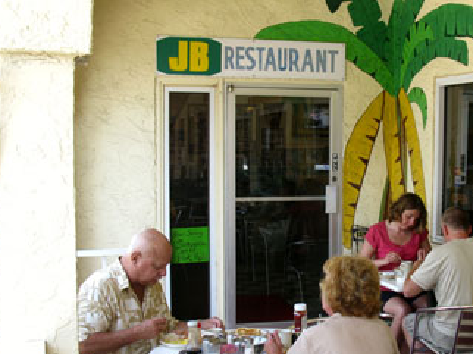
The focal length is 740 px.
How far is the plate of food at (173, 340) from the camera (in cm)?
356.2
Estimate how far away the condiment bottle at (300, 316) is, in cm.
363.4
